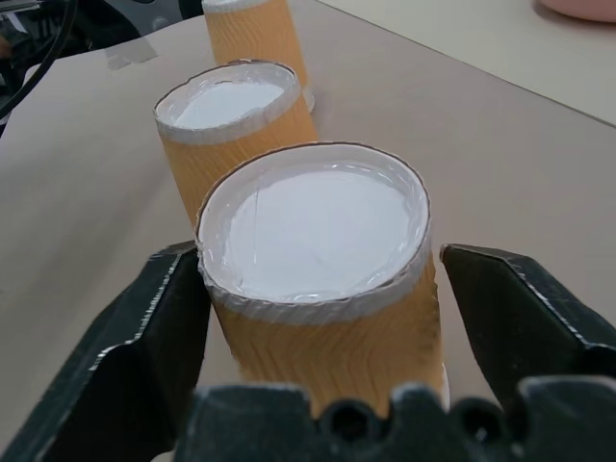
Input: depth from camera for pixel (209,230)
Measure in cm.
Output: 8.7
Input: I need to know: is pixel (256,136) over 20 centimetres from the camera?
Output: No
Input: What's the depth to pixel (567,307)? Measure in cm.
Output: 6.3
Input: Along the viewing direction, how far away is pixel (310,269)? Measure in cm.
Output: 7.7
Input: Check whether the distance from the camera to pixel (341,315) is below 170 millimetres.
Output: Yes
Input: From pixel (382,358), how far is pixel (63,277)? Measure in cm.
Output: 19.1
